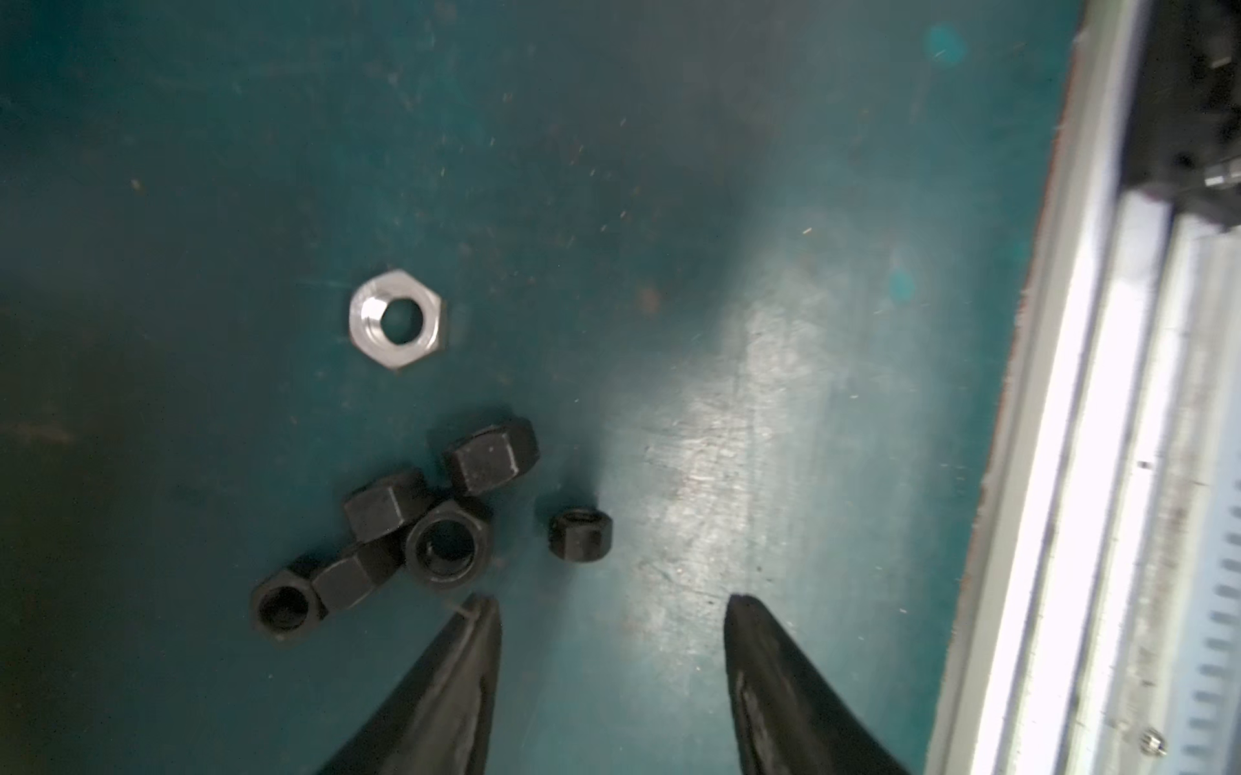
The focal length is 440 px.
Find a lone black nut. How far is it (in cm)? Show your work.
Location: (580, 534)
Edge pixels: (546, 533), (612, 535)
Apparent size = √((612 - 546)² + (535 - 533)²) = 66 px
Physical size ≈ 2.0 cm
Depth = focal length × physical size / apparent size = 440 × 2.0 / 66 = 13.3 cm
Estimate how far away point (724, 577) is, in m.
0.149
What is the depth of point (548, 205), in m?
0.135
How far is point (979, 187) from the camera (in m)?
0.163
